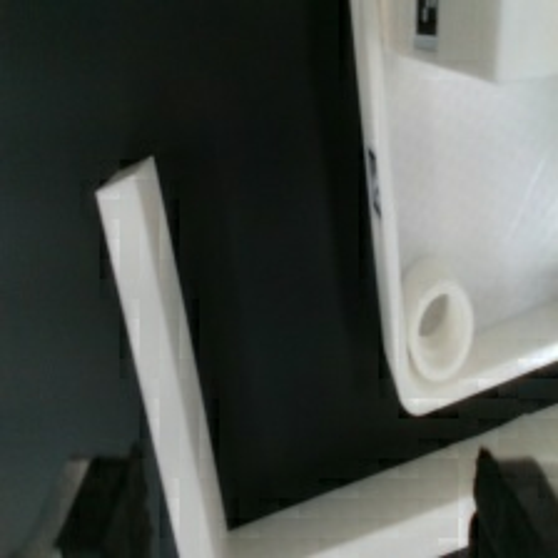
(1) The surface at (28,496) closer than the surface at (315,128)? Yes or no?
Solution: no
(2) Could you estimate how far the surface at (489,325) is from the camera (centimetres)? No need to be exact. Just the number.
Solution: 24
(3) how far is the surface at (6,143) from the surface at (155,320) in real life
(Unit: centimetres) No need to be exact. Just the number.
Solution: 11
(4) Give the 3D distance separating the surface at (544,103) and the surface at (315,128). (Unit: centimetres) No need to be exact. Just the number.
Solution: 13
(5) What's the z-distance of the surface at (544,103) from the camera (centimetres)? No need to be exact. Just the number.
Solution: 22
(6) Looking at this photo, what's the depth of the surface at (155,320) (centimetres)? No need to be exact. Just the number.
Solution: 21
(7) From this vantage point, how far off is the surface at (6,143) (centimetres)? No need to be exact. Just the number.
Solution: 22
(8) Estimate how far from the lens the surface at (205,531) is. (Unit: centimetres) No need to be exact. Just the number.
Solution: 24
